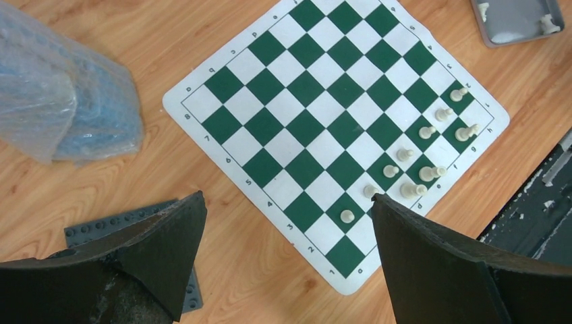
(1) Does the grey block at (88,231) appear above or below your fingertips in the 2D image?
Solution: Below.
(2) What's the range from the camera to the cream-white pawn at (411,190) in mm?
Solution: 363
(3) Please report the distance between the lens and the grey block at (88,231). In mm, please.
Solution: 325
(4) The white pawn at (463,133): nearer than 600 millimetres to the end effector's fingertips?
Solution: Yes.
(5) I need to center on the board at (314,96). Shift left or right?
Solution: right
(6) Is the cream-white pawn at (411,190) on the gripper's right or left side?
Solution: right
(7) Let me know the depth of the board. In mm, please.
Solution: 378
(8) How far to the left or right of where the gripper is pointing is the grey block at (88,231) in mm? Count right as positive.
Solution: -227
